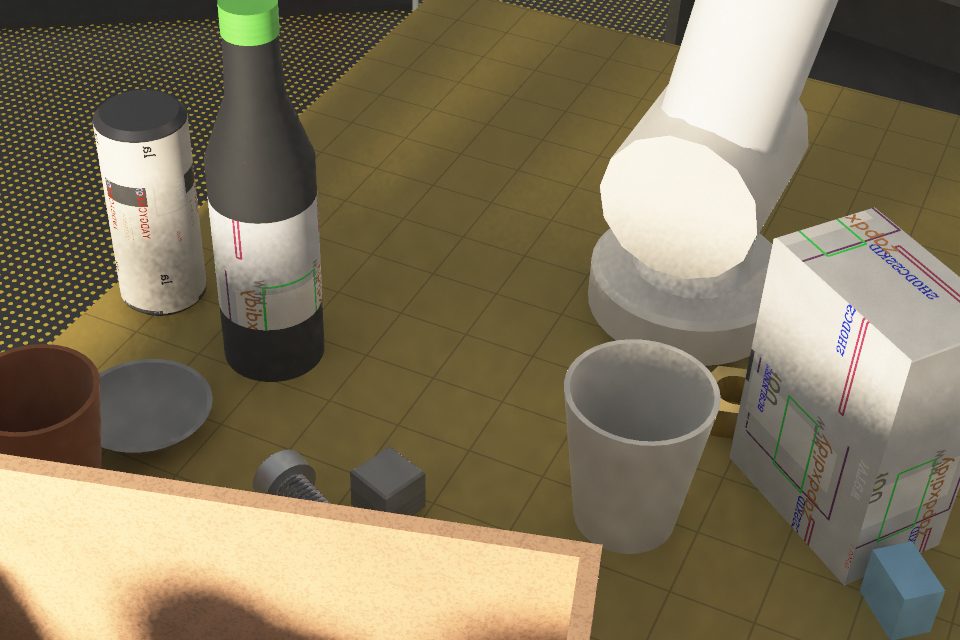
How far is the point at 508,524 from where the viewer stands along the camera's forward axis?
30.13 inches

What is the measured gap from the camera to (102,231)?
208.4 centimetres

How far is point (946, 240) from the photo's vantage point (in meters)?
0.98

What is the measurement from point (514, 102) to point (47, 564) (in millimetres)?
610

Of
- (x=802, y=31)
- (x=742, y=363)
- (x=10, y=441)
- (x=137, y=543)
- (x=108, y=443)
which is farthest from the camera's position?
(x=742, y=363)

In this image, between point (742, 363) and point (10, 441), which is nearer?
point (10, 441)

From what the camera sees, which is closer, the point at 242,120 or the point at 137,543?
the point at 137,543

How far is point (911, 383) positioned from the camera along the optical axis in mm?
652

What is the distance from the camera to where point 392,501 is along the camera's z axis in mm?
745

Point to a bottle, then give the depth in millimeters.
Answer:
[263, 206], 764 millimeters

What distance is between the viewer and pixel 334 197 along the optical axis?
39.02 inches

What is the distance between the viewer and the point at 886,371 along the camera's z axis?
0.66m

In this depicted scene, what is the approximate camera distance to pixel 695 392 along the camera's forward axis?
0.74m

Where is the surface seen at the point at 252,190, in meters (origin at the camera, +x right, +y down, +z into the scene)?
(-0.120, -0.068, 0.757)

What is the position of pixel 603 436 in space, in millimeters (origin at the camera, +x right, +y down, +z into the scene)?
(59, 56, 690)

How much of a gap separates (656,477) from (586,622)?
0.682ft

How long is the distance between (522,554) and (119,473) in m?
0.16

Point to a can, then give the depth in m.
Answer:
[151,200], 0.828 m

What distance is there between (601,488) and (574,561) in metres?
0.19
